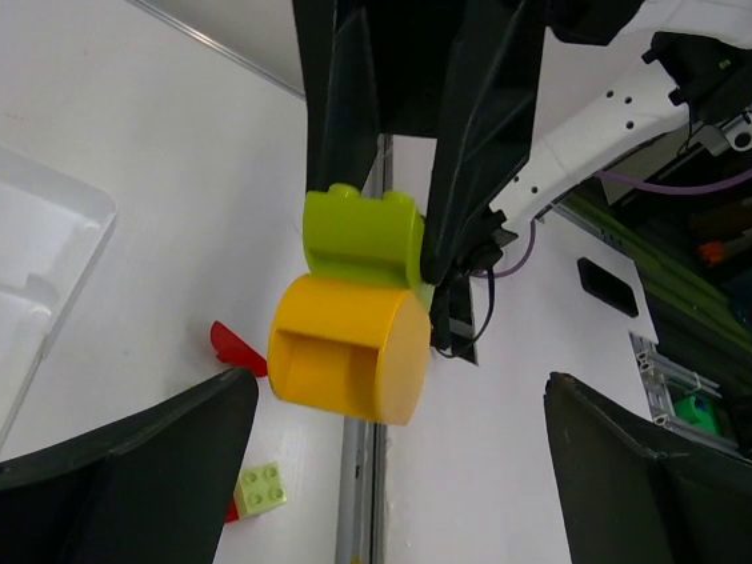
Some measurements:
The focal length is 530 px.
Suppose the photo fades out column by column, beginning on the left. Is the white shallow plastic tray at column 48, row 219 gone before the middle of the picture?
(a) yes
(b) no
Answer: (a)
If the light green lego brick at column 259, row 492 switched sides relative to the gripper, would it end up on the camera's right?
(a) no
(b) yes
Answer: (b)
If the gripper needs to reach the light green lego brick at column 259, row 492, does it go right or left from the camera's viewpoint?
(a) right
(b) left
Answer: (b)
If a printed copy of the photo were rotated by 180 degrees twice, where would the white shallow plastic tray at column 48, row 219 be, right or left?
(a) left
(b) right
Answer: (a)
